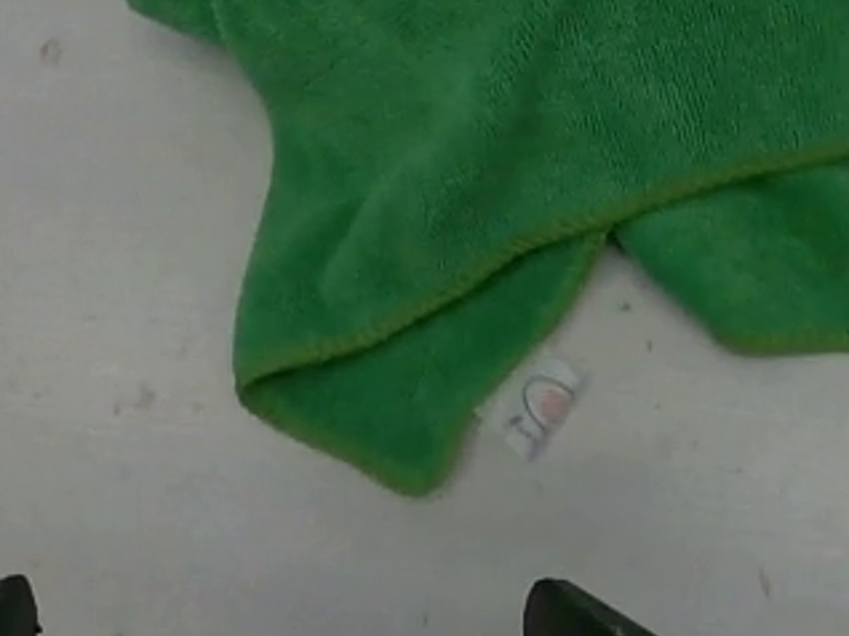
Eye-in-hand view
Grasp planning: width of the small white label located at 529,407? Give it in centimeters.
Something like 1.7 centimeters.
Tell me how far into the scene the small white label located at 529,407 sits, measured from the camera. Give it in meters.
0.263 meters, roughly.
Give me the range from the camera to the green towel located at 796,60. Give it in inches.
Depth: 8.8 inches.
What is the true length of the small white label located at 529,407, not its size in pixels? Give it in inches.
It comes to about 0.9 inches.
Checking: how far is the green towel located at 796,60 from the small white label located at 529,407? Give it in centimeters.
Just about 9.5 centimeters.
